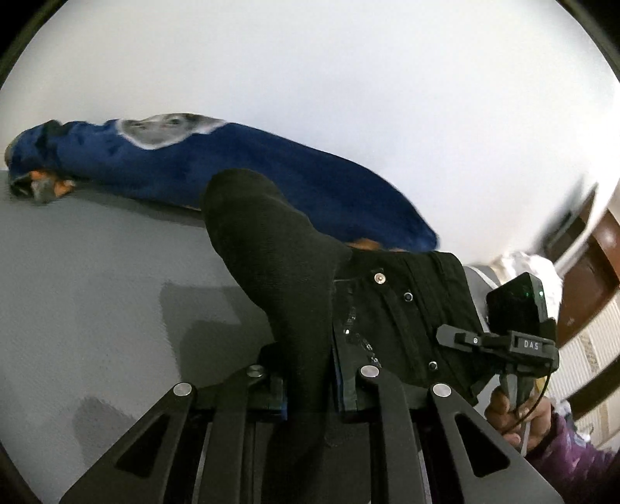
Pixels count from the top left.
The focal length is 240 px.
The camera sees the spot at (367, 113) at a depth of 326 millimeters.
Measured from the camera, the blue blanket at (231, 163) sits behind the black pants at (279, 248) by 131 millimeters.
The distance between the camera and the spot at (261, 145) comes out to 253 millimeters.
The distance separating the spot at (261, 145) and the white wall at (348, 78) is roughly 180 millimeters.
The white wall at (348, 78) lies at roughly 275 millimeters from the camera.
The depth of the spot at (140, 411) is 120 millimeters.
